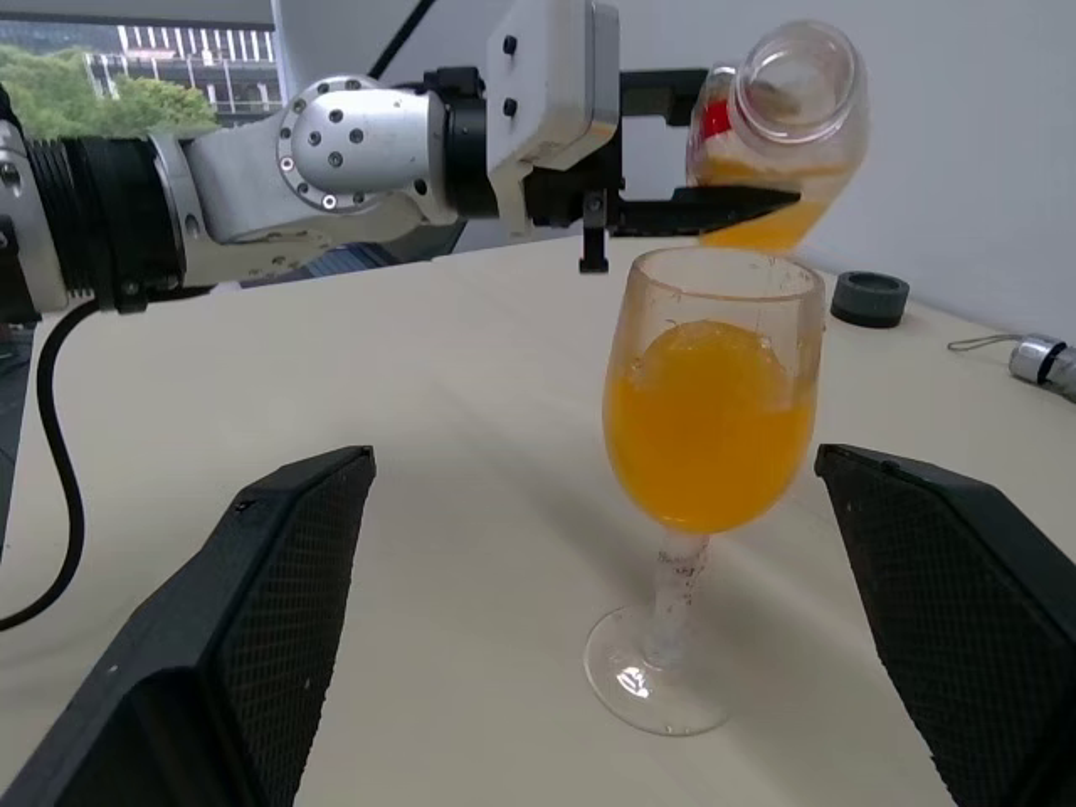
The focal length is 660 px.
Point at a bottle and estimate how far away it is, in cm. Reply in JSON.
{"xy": [779, 118], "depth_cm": 22.3}
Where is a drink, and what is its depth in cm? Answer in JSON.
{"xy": [708, 419], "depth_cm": 18.9}
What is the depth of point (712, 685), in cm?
28.1
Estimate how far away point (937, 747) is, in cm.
7.4
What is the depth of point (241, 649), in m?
0.061
